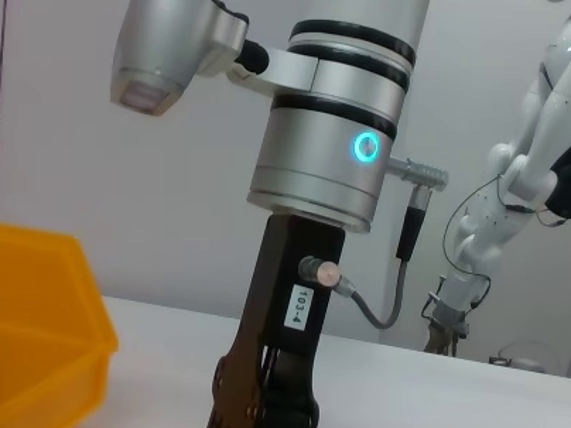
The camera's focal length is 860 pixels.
### So how much further back is the point at (259,219) than the point at (390,413), then? Use centimeters. Don't use digits.
Nineteen centimetres.

### Depth reading at the point at (492,85)? Use centimeters. Don't use digits.
Two hundred twenty-three centimetres.

### Which one is deeper in the image, the point at (469,204) or the point at (75,271)?
The point at (469,204).

### Find the real distance, not the image one, between the point at (164,191) and the point at (390,413). Use centimeters. Don't use digits.
Thirty-two centimetres.

### Next, the distance between the point at (75,271) and the point at (43,404). Use centimeters. Don't use digits.
Ten centimetres.

### how far away is the point at (43,404) from the camera in this shot
Use centimeters. Don't use digits.
Forty-four centimetres.

### Depth to the point at (164,191), please. Use centimeters. Don't use digits.
Eighty-two centimetres.

### Estimate, in the real 3D scene, the distance from the point at (469,204) to the point at (492,85). Use centimeters. Don't use digits.
Forty-nine centimetres.

